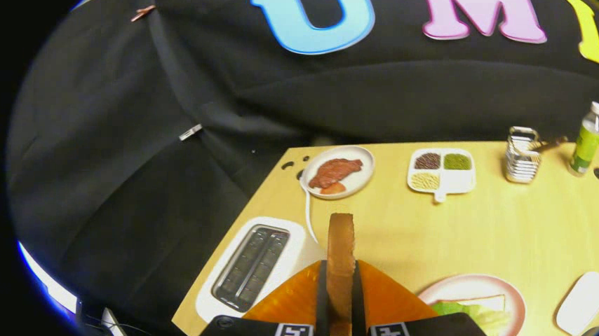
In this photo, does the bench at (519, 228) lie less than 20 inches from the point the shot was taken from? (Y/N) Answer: Y
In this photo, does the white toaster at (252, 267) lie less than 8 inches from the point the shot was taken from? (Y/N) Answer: N
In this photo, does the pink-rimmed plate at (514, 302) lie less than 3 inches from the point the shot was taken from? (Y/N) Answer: N
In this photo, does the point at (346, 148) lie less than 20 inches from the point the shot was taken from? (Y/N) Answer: N
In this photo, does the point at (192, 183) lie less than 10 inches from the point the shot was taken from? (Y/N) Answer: N
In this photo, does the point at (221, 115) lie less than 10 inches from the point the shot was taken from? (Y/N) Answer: N
